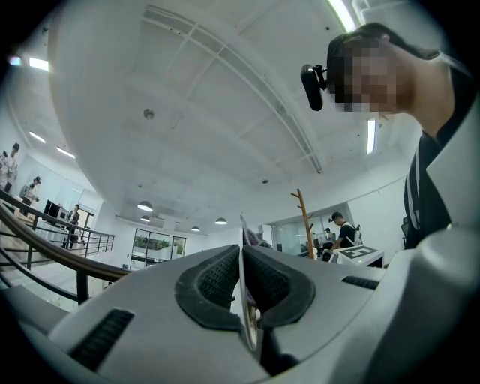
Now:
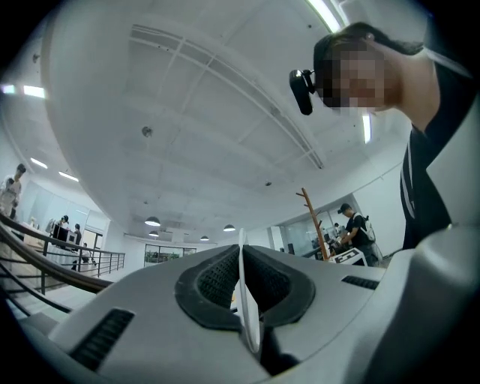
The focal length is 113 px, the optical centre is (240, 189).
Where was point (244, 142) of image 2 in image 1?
[246, 137]
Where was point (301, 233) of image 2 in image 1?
[291, 235]
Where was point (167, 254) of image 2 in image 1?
[157, 241]
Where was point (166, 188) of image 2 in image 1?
[162, 174]
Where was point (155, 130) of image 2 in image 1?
[157, 114]
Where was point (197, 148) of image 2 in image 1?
[198, 137]
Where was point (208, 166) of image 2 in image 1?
[206, 157]
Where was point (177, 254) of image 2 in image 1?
[167, 242]
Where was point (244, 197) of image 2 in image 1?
[240, 192]
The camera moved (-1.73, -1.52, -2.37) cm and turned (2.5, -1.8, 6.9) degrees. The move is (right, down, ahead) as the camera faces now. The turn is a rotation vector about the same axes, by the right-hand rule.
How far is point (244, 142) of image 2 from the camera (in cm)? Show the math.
Match in image 1: (246, 137)
Lens distortion: small
Corrected for the turn = (246, 137) rotated by (-2.5, 1.8, -6.9) degrees = (244, 142)
Parallax in x = 244 − 244 = 0 px, too small to triangulate
Estimated depth ≈ 281.2 cm
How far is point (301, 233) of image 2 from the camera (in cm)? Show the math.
Match in image 1: (291, 235)
Lens distortion: too large to triangulate
Estimated depth ≈ 529.1 cm
